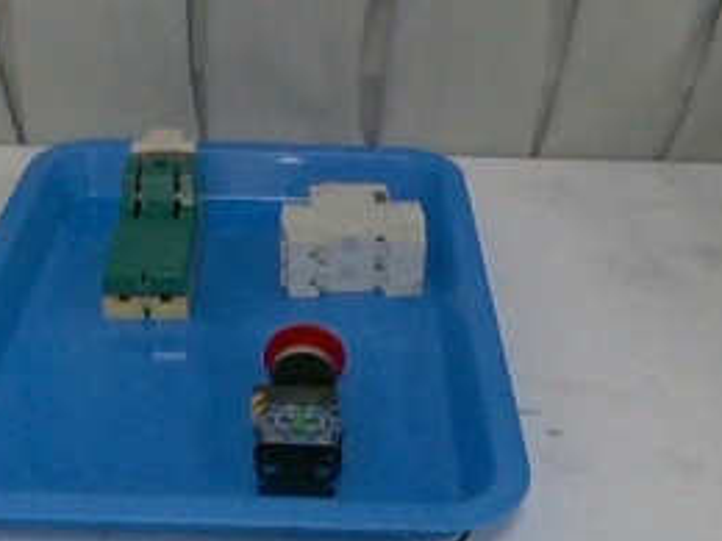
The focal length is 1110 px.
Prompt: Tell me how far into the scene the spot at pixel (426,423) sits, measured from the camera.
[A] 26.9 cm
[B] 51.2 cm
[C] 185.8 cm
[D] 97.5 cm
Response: B

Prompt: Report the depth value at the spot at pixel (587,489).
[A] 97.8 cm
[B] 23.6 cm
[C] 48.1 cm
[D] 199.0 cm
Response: C

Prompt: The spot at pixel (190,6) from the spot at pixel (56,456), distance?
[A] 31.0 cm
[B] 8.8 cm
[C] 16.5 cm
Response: A

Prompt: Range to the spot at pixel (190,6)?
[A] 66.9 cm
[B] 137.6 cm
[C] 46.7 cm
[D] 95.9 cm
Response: A

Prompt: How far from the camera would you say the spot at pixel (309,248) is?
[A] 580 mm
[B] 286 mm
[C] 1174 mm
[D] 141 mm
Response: A

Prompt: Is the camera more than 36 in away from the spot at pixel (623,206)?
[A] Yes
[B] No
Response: B

